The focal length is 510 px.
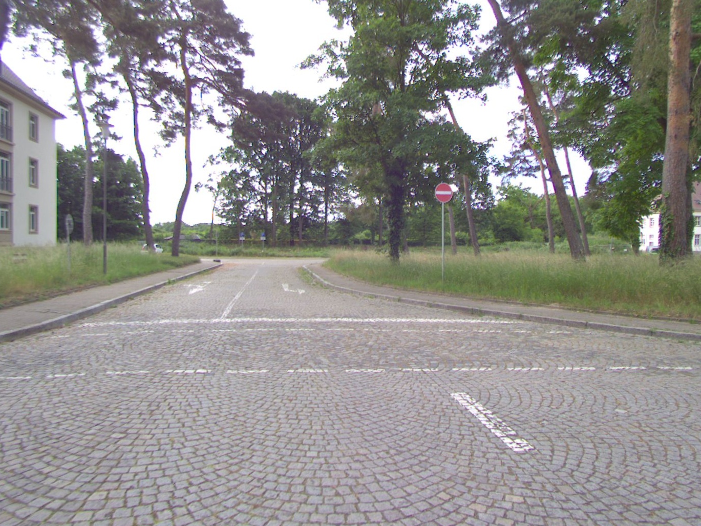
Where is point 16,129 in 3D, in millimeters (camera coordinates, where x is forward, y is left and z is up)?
(36487, 24635, 9423)

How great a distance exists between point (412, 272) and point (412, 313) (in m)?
6.90

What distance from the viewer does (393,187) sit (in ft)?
68.7

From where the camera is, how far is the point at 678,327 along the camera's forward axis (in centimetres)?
980

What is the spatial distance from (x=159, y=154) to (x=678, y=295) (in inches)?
1391

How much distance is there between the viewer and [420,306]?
13.4 metres

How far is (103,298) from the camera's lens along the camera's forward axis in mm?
13023

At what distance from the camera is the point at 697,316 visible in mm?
10645

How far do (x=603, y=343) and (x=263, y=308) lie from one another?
7.05 meters

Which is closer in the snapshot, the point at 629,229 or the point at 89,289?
the point at 89,289

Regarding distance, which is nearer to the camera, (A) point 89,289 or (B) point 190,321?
(B) point 190,321

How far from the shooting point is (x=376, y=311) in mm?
11695

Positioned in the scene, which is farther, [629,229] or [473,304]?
[629,229]

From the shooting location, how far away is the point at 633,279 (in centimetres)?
1212

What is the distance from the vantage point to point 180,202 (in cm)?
3503

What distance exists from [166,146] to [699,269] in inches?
1432

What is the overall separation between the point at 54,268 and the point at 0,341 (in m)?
7.61

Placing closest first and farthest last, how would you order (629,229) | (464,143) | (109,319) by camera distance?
1. (109,319)
2. (464,143)
3. (629,229)

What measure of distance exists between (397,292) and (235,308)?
5.68 meters

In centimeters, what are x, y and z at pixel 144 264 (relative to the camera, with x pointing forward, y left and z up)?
(2434, 1000, -7)

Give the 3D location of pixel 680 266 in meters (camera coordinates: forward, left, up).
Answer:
(13.16, -8.36, -0.08)

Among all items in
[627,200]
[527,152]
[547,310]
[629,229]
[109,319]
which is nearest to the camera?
[109,319]

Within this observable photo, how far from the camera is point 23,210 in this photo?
124ft
